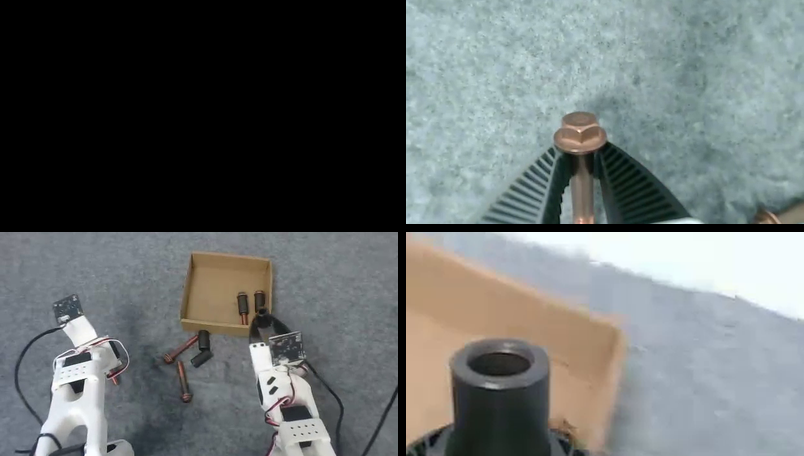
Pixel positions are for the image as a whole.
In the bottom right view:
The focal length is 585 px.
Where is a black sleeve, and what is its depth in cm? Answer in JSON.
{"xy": [499, 426], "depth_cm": 10.4}
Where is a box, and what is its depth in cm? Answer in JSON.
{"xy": [488, 295], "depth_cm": 30.4}
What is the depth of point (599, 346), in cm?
30.2
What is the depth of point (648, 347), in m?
0.354
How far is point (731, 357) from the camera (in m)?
0.361
